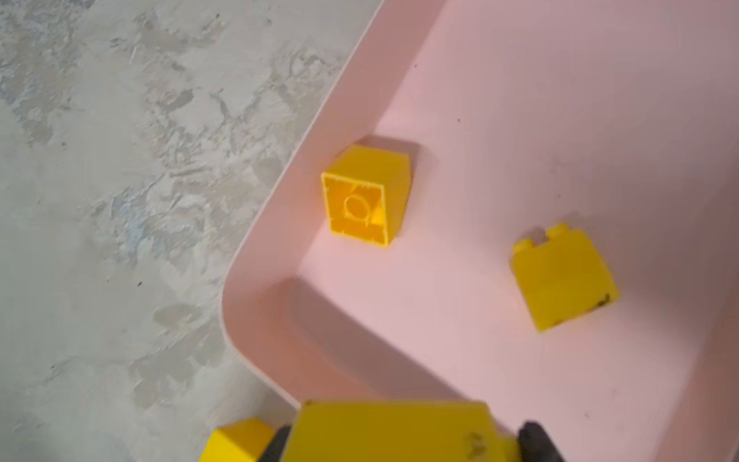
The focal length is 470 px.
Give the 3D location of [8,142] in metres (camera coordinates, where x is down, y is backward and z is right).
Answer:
(-0.057, -0.334, -0.240)

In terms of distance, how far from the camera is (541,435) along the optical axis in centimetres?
9.1

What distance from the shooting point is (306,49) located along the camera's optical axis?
26.8cm

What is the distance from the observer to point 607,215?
19.6 cm

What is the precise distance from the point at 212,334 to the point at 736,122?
26.1cm

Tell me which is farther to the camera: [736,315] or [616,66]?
[616,66]

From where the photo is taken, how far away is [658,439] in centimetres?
17.7

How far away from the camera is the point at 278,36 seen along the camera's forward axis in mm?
277

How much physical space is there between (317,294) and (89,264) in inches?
5.79

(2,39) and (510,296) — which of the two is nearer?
(510,296)

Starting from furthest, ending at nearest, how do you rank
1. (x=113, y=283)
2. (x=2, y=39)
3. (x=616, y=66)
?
(x=2, y=39) > (x=113, y=283) > (x=616, y=66)

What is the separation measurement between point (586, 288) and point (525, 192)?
0.179 ft

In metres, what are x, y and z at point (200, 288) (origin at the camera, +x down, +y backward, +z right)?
(0.028, -0.262, -0.088)

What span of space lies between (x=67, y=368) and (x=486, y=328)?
0.231 metres

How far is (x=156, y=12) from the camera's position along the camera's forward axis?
314 millimetres

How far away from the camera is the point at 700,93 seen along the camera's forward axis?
0.191 metres

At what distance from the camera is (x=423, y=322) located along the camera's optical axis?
0.216 metres

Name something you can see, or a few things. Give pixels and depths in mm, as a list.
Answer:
- pink tray [650,73]: 200 mm
